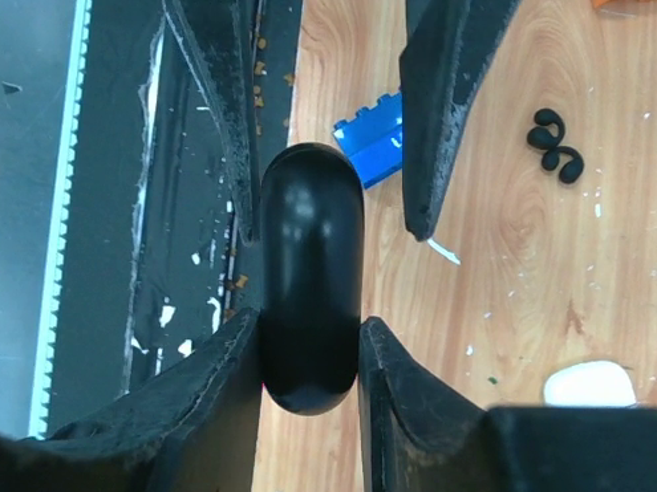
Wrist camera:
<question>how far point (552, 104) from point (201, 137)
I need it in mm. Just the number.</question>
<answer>240</answer>
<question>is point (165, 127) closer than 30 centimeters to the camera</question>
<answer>no</answer>
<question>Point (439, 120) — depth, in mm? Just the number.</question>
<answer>135</answer>
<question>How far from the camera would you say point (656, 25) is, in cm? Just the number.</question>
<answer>37.6</answer>
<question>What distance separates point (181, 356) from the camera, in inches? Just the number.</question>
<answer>15.6</answer>
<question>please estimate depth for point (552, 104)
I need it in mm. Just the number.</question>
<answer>380</answer>
